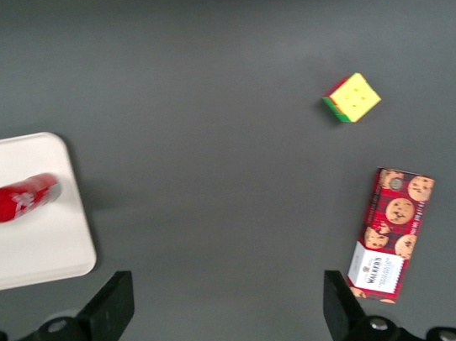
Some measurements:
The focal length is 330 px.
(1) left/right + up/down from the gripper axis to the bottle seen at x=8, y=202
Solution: 32.3 centimeters left and 3.6 centimeters down.
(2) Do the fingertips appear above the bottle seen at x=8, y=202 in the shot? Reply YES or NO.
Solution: NO.
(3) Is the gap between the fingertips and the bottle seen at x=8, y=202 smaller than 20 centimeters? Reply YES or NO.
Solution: NO.
